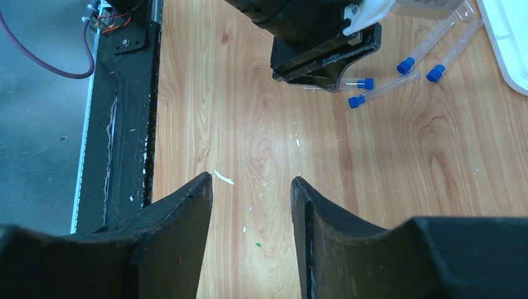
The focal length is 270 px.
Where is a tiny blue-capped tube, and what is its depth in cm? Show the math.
Pixel: (410, 59)
Edges: (400, 72), (453, 15)
Size in the image = sqrt((453 - 400)^2 + (72 - 15)^2) = 78 px
Actual size ≈ 9.3 cm
Depth = focal length * actual size / size in the image = 270 * 9.3 / 78 = 32.2 cm
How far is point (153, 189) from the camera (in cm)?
37.9
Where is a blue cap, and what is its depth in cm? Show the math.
Pixel: (435, 74)
Edges: (430, 81), (442, 65)
Size in the image = sqrt((442 - 430)^2 + (81 - 65)^2) = 20 px
Actual size ≈ 2.1 cm
Depth = focal length * actual size / size in the image = 270 * 2.1 / 20 = 28.4 cm
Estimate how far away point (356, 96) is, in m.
0.32
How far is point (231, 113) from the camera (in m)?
0.37
